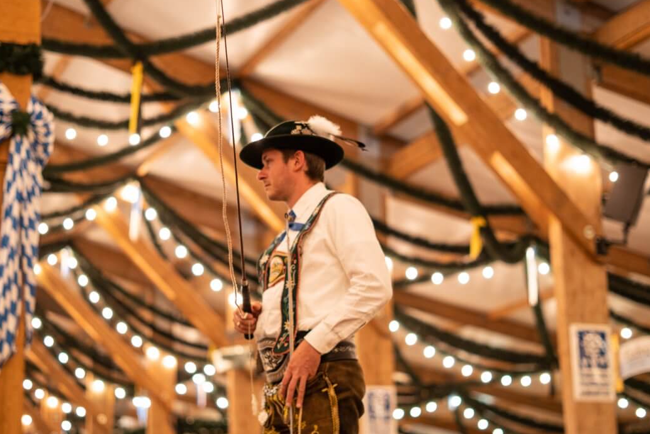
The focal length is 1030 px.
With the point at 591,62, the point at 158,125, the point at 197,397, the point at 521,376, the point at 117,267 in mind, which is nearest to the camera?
the point at 591,62

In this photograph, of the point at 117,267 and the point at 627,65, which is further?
the point at 117,267

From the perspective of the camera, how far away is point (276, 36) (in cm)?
862

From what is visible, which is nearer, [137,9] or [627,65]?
[627,65]

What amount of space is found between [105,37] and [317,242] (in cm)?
685

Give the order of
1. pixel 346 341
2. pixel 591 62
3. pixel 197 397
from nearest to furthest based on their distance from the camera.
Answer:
1. pixel 346 341
2. pixel 591 62
3. pixel 197 397

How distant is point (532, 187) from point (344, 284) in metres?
4.33

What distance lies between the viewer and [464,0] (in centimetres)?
627

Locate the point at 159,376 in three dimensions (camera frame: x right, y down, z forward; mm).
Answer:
(-2507, 2422, 15438)

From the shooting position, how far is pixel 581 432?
263 inches

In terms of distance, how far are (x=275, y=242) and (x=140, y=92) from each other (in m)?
5.30

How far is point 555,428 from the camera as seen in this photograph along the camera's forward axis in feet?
42.6

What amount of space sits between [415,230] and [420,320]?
1042mm

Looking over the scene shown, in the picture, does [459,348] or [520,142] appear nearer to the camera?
[520,142]

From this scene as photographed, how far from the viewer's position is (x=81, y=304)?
15.1m

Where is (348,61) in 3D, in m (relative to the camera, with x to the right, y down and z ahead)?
(0.20, -1.31, 8.68)

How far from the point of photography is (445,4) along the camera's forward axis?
6.15m

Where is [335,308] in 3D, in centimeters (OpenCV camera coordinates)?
(2, 23, 255)

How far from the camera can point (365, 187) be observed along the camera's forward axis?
9.47 m

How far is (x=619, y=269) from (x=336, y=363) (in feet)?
26.2

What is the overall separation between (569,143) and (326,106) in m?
3.38

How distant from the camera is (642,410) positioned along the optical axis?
41.7 feet

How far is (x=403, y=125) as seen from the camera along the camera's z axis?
31.3 ft
